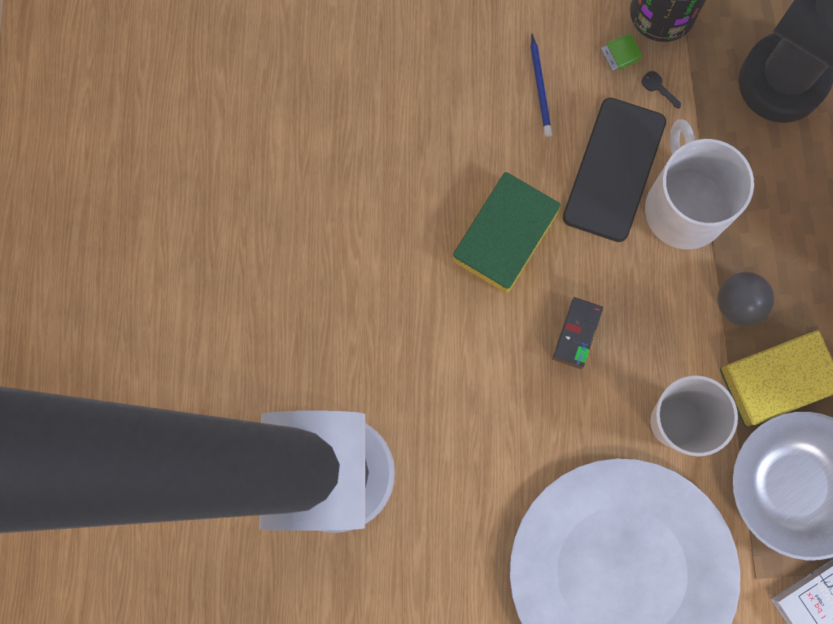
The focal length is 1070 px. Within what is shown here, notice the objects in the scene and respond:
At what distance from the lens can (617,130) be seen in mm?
1172

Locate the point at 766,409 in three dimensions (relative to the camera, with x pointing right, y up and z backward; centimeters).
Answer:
(35.5, -9.9, -108.7)

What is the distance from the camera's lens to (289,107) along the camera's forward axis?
120.1cm

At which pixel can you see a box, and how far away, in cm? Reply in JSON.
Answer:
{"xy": [577, 333], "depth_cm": 111.9}

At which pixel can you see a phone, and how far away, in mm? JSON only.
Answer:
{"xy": [614, 170], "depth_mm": 1165}

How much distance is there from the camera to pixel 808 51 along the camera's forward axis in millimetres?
1024

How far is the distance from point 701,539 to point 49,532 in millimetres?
682

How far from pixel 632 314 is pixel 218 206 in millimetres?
467

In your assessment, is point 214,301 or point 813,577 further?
point 214,301

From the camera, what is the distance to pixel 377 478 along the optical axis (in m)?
1.096

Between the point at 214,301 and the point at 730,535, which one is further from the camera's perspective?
the point at 214,301

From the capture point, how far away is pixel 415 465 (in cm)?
113.1

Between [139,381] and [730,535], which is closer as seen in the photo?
[730,535]

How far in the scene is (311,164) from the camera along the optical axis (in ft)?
3.903

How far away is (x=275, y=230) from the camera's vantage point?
3.869 feet

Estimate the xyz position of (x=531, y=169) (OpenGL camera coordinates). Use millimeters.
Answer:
(126, 157, -1178)

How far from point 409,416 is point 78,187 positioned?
450mm

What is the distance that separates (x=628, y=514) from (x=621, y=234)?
0.297 metres

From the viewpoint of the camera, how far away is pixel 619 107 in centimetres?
117.6
